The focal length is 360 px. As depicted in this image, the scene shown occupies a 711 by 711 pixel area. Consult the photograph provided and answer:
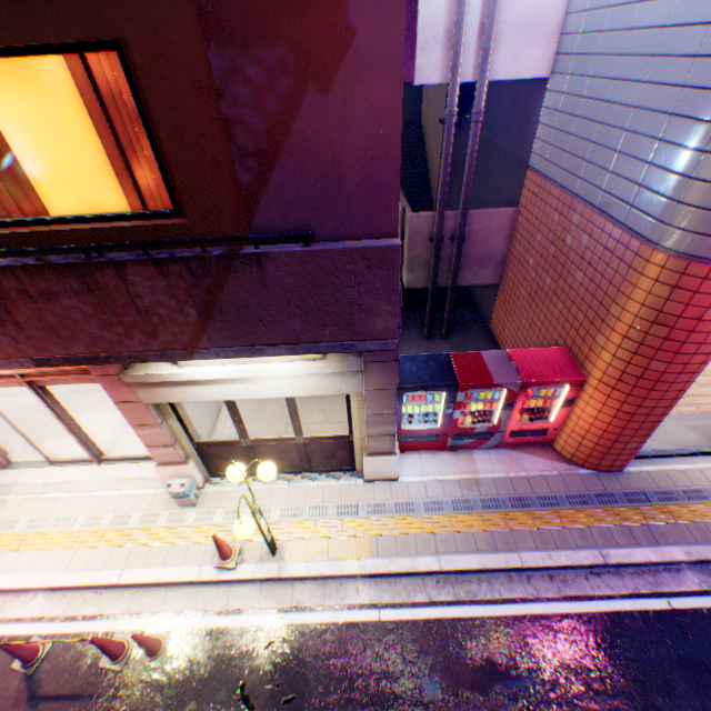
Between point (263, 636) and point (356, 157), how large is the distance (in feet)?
22.1

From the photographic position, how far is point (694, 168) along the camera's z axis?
165 inches

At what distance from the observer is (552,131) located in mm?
7023

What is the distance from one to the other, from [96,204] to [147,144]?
4.38ft

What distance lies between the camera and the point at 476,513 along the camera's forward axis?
668 centimetres

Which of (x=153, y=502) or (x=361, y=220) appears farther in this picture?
(x=153, y=502)

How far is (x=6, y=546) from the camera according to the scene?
6633 millimetres

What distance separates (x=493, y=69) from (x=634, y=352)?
19.6 ft

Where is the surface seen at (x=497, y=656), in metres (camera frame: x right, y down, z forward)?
(2.10, 4.46, 5.28)

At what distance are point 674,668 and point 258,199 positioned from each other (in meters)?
8.18

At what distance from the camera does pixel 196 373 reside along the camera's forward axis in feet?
16.9

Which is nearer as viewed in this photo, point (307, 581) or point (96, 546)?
point (307, 581)

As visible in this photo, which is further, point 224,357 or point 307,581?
point 307,581

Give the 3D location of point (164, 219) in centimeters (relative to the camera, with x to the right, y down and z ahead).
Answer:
(-234, -167, 436)

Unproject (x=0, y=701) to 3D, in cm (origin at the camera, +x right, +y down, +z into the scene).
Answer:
(-515, 502, 516)

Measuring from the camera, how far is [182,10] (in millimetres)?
3086

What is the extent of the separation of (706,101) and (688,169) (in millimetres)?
678

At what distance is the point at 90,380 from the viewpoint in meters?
6.32

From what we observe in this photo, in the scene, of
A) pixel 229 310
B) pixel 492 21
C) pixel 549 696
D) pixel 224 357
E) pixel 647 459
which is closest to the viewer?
pixel 229 310

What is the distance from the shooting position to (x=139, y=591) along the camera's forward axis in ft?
20.1

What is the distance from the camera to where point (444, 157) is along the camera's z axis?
7555 mm

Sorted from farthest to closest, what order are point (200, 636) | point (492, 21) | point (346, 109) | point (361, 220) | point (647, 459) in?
point (647, 459) → point (492, 21) → point (200, 636) → point (361, 220) → point (346, 109)

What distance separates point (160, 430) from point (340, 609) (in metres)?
4.25
